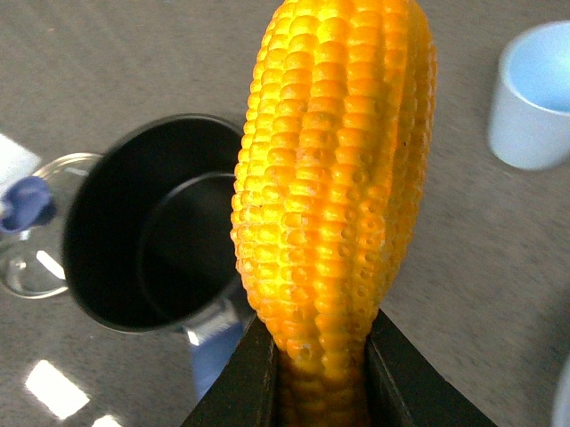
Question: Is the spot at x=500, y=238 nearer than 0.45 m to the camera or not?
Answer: Yep.

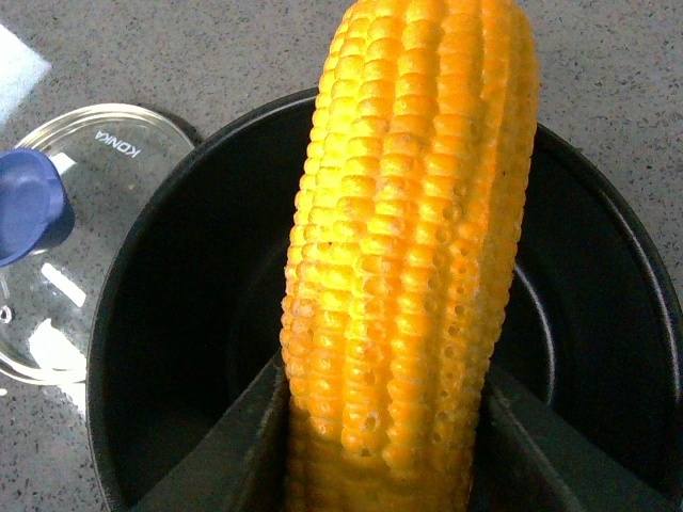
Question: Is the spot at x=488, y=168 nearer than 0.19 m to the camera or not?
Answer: Yep.

